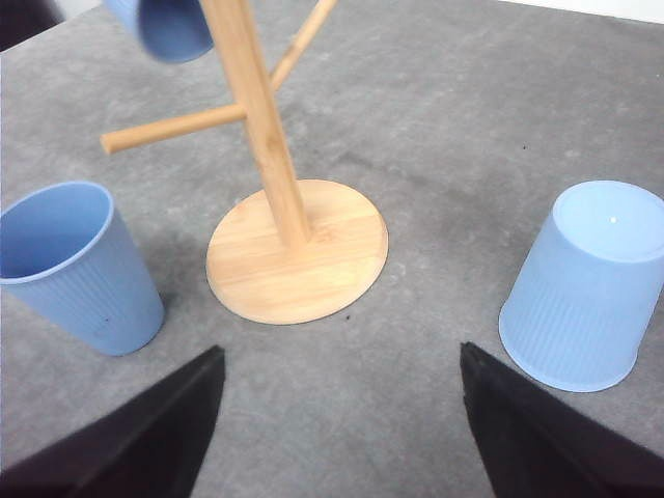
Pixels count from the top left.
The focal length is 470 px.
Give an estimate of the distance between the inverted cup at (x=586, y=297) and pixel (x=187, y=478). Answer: 20.9cm
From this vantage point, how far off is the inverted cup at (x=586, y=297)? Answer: 23.7cm
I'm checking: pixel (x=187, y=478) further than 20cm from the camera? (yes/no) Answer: no
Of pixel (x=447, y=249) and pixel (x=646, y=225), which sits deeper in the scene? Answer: pixel (x=447, y=249)
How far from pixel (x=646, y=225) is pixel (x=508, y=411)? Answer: 18.1cm
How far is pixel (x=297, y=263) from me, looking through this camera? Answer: 36.3cm
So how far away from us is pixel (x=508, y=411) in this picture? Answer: 9.4cm
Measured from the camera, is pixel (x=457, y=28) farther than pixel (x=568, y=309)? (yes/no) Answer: yes
